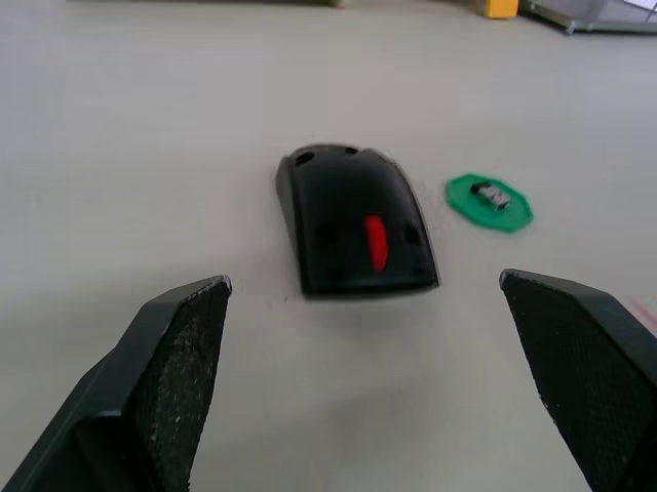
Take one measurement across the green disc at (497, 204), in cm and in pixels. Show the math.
Actual span ≈ 5.0 cm
Edge pixels: (446, 193), (531, 212)
Apparent span = √((531 - 446)² + (212 - 193)²) = 87 px
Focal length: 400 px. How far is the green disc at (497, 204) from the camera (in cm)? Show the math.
Distance = focal length · actual span / apparent span = 400 · 5.0 / 87 = 23.0 cm
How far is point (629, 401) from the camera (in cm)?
6.1
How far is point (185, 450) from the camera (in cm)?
7.2
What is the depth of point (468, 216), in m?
0.22
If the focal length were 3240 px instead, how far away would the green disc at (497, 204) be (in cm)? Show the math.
Distance = focal length · actual span / apparent span = 3240 · 5.0 / 87 = 186.2 cm
